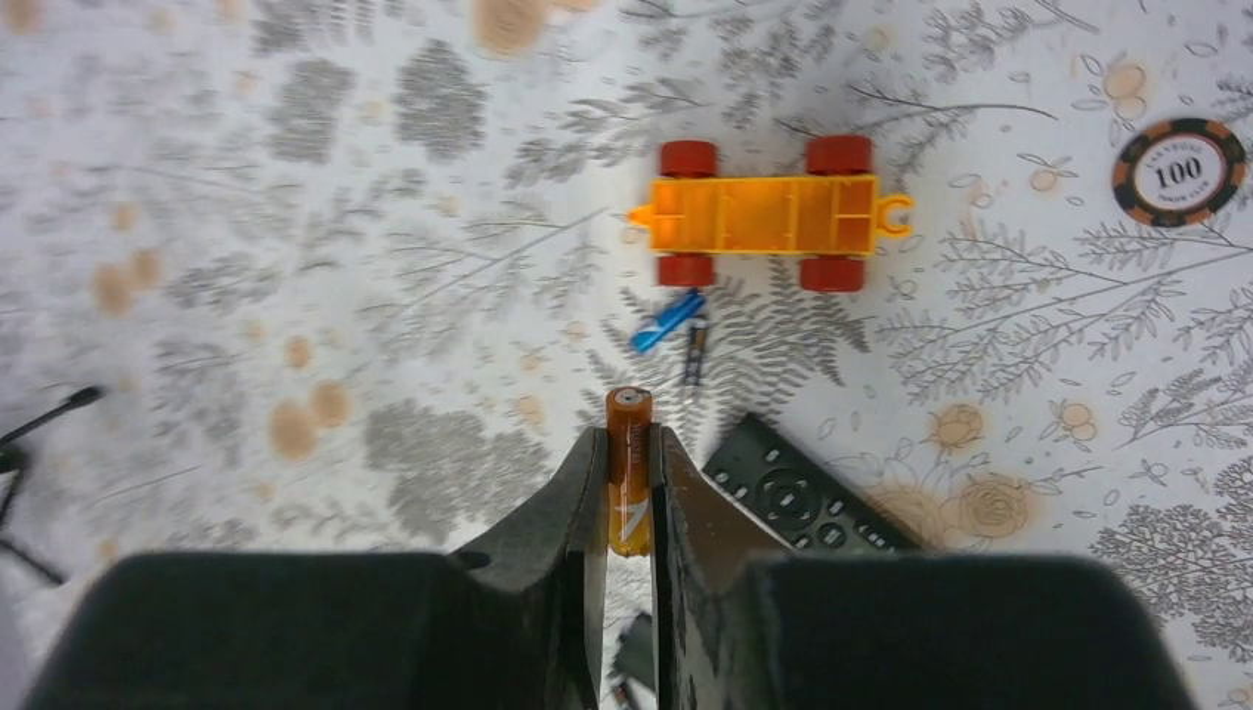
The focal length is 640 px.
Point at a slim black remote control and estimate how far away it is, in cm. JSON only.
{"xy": [811, 509], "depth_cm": 29.3}
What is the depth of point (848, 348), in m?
0.291
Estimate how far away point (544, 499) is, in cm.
10.1
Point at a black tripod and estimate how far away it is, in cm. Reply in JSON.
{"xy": [15, 459], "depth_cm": 51.8}
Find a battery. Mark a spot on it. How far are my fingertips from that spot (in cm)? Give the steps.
Where the fingertips would meet: at (629, 441), depth ≈ 14.9 cm
Battery: at (628, 400), depth ≈ 14.6 cm
Forward = object depth - fingertip depth = 14.6 - 14.9 = -0.3 cm
Right of the fingertips ≈ 0.0 cm
Down from the fingertips ≈ -1.0 cm
Total distance = √(forward² + right² + down²) = √((-0.3)² + 0.0² + (-1.0)²) = 1.0 cm
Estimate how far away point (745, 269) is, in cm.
30.1
